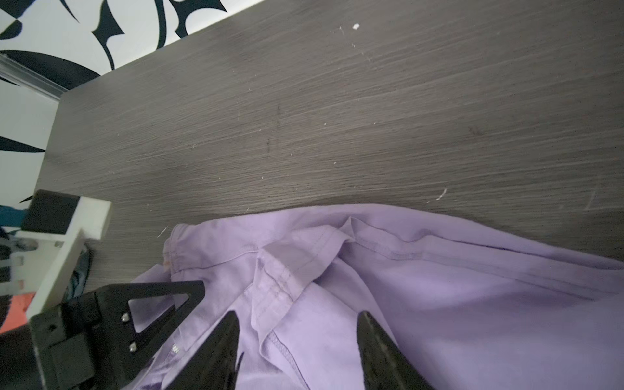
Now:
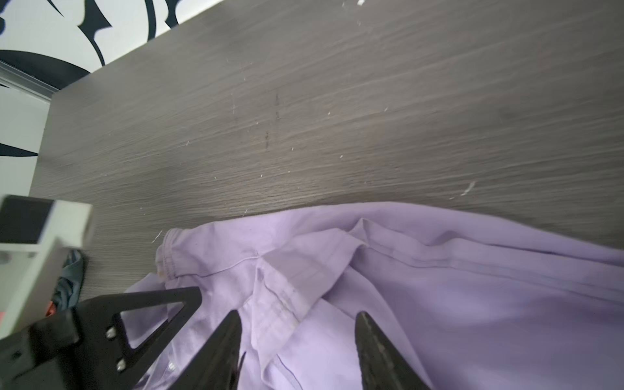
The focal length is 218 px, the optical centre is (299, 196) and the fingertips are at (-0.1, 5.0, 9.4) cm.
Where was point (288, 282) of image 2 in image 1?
[285, 268]
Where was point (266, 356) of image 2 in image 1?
[264, 332]
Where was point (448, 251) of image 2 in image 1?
[422, 246]
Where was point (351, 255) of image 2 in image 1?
[339, 248]
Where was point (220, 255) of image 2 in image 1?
[222, 249]
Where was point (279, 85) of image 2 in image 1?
[281, 97]
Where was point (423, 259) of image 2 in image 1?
[401, 253]
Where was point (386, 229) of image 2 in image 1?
[370, 227]
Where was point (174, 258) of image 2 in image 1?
[178, 253]
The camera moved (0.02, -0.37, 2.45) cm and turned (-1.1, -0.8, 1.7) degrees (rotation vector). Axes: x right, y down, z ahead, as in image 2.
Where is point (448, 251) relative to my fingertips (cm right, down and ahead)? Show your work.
In image 1: (422, 246)
Lens distortion: small
Corrected for the turn = (422, 246) rotated by (1.1, 0.8, -1.7) degrees = (427, 238)
Shift in x = 427 - 448 = -21 px
Pixels from centre = 427 - 299 = 128 px
Depth = (focal length × move right - pixels from centre × move ahead) / shift = (218 × 0.02 - 128 × 2.45) / (-21) = (4.36 - 313.6) / (-21) = -309.24 / (-21) = 14.7 cm
Right of the camera ≈ 10.1 cm
Down from the camera ≈ 3.5 cm
Offset = (right, down, depth) - fingertips = (10.1, 3.5, 14.7) - (-0.1, 5.0, 9.4) = (10.2, -1.5, 5.3) cm
Is that point where the fingertips would close? no
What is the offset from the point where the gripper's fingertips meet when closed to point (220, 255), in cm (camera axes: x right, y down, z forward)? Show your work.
In image 1: (222, 249)
Lens distortion: small
Corrected for the turn = (222, 249) rotated by (1.1, 0.8, -1.7) degrees = (227, 247)
Shift in y = 247 - 255 = -8 px, too small to triangulate
Depth ≈ 22.6 cm
Right of the camera ≈ -8.1 cm
Down from the camera ≈ 5.7 cm
Offset = (right, down, depth) - fingertips = (-8.1, 5.7, 22.6) - (-0.1, 5.0, 9.4) = (-8.0, 0.7, 13.2) cm
Is that point where the fingertips would close? no
